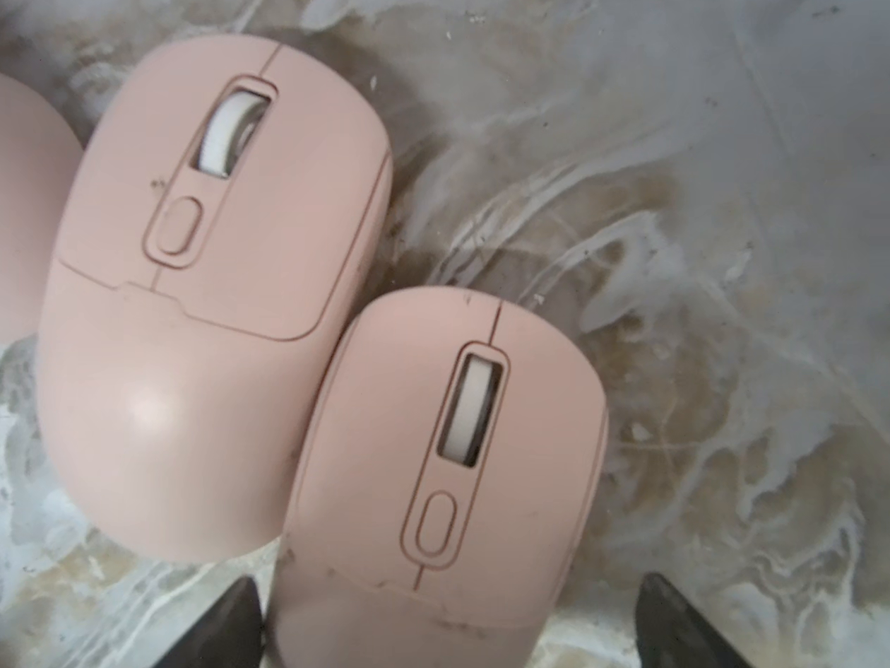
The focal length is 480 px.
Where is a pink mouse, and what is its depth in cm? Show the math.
Pixel: (451, 463)
Opposite edges: (293, 493), (565, 574)
Apparent size = sqrt((565 - 293)^2 + (574 - 493)^2) = 284 px
Physical size: about 5.1 cm
Depth = focal length * physical size / apparent size = 480 * 5.1 / 284 = 8.6 cm
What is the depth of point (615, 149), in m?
0.11
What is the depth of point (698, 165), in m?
0.11
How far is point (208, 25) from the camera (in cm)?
11.4
